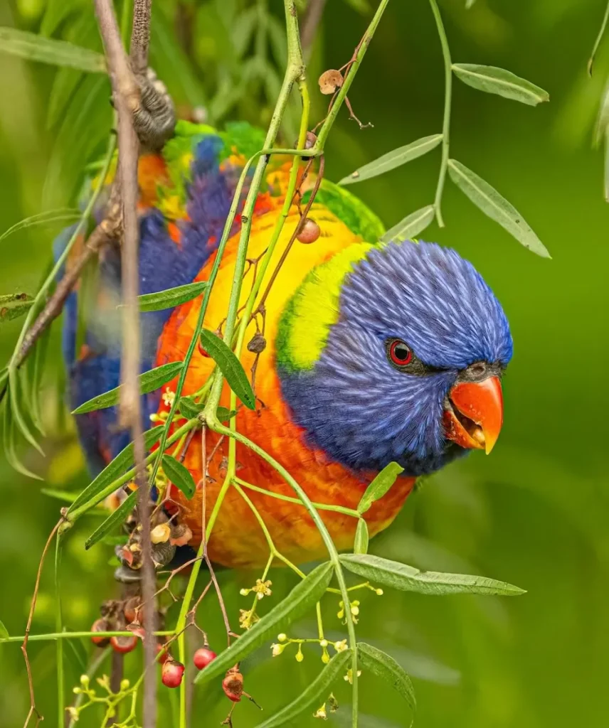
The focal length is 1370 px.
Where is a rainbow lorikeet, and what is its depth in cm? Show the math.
Location: (319, 355)
Edge pixels: (141, 239), (486, 450)
Apparent size = √((486 − 141)² + (450 − 239)²) = 404 px
True size ≈ 10.2 cm
Distance from the camera = focal length × true size ÷ apparent size = 1370 × 10.2 ÷ 404 = 34.6 cm
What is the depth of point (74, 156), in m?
0.363
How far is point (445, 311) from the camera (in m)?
0.328
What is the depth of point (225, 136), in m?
0.401
